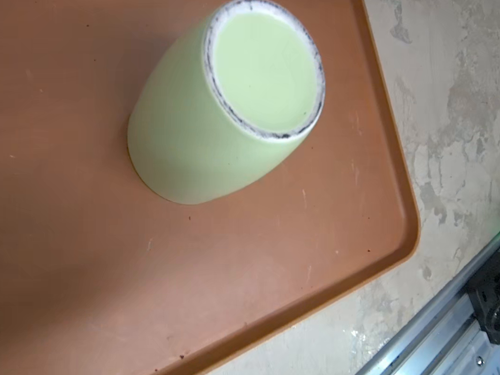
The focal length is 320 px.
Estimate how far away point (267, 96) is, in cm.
12.6
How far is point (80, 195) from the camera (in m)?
0.187
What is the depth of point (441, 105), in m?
0.364
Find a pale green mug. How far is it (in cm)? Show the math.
Position in the image: (232, 97)
Edges: (176, 41), (272, 168)
Span in the image = sqrt((272 - 176)^2 + (168 - 41)^2) = 159 px
Physical span ≈ 6.4 cm
Depth = focal length * physical span / span in the image = 320 * 6.4 / 159 = 12.9 cm
